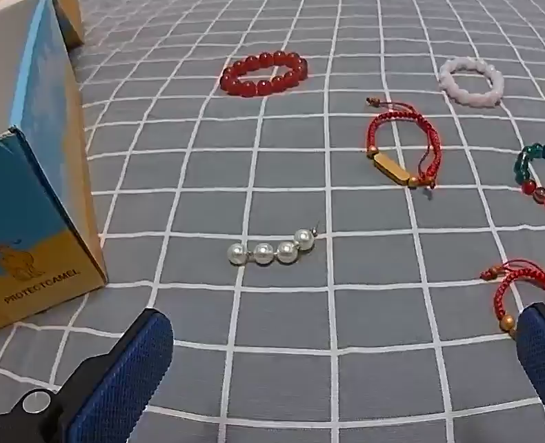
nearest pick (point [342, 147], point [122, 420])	point [122, 420]
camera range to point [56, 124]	24 centimetres
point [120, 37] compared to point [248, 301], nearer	point [248, 301]
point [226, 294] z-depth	22 centimetres
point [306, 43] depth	41 centimetres
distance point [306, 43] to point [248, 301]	30 centimetres
